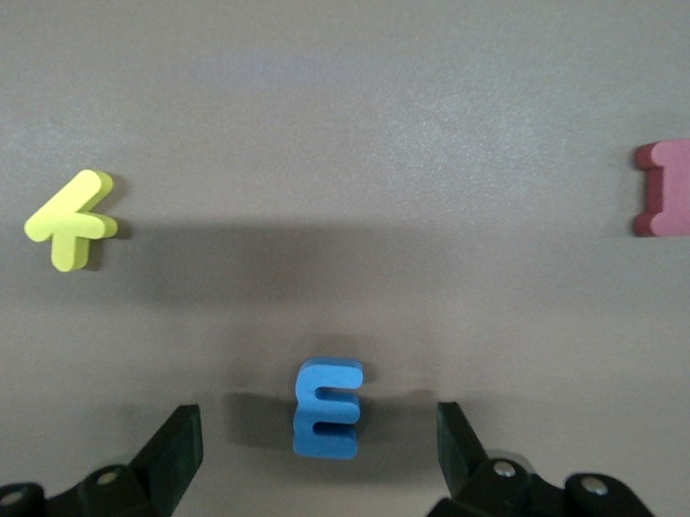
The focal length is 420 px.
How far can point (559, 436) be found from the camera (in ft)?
0.514

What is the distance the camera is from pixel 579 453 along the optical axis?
0.517 feet

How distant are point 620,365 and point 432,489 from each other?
0.277 ft

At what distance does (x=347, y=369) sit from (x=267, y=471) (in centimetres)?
5.5

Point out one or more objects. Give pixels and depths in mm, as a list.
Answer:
- blue letter (327, 409): 149 mm

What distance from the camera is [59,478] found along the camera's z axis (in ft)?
0.534

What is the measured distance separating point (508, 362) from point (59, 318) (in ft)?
0.548

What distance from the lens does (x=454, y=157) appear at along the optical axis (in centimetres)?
14.3

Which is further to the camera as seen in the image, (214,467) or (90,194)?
(214,467)

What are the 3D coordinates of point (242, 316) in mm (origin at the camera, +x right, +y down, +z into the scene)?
(-38, 20, 153)

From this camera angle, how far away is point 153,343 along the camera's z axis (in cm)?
15.5

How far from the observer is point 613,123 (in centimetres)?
14.1

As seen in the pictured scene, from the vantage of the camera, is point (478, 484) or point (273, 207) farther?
point (273, 207)

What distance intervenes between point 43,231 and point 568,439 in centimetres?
20.4

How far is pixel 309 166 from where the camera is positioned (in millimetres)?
145

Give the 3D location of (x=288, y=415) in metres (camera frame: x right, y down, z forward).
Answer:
(-0.022, 0.059, 0.158)

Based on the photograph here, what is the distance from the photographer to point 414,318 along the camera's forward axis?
5.96 inches
